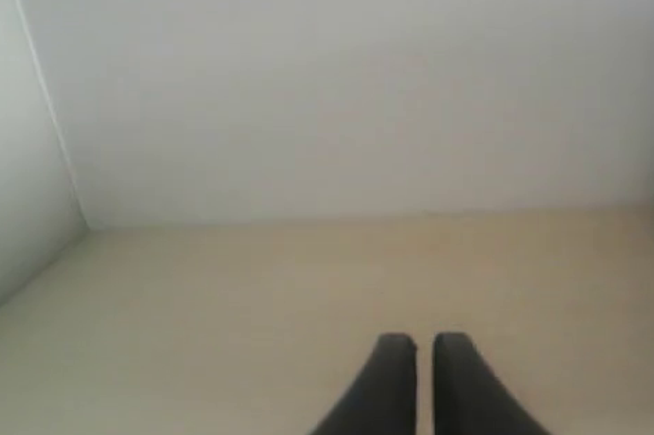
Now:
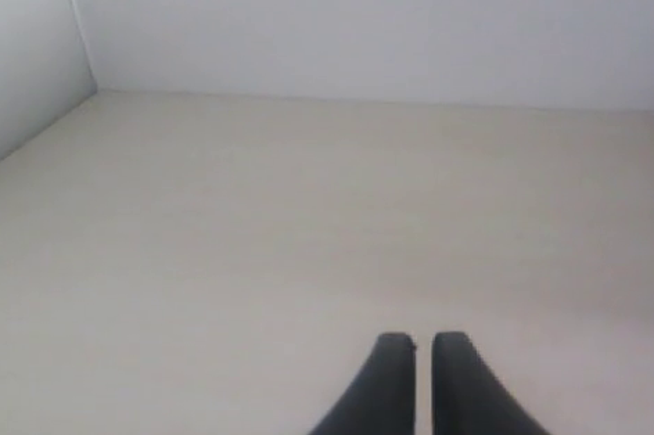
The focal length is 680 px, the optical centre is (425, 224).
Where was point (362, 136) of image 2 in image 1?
[348, 252]
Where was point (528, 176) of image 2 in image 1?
[511, 279]
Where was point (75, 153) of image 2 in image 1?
[70, 295]
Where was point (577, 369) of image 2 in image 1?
out of view
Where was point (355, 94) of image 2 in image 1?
[339, 212]
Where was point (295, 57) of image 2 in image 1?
[280, 182]
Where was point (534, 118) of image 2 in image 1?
[512, 220]
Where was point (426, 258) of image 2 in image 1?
hidden
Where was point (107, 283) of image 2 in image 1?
[103, 427]
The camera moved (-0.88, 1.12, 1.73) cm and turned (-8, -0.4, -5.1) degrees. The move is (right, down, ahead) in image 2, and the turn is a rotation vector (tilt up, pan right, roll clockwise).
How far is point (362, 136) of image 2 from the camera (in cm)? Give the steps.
In image 1: (348, 252)
Lens distortion: small
Without the rotation = (348, 252) rotated by (8, 0.4, 5.1) degrees = (355, 150)
Shift in y = 150 - 136 = 14 px
Pixels from centre = 150 - 224 = -74 px
Depth = (focal length * move down - pixels from centre * move ahead) / shift = (680 * 1.12 - (-74) * 1.73) / 14 = (761.6 - (-128.02)) / 14 = 889.62 / 14 = 63.5 cm
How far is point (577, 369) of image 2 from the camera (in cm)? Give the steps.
In image 1: out of view, so can't triangulate
Depth by eye: about 37.6 cm
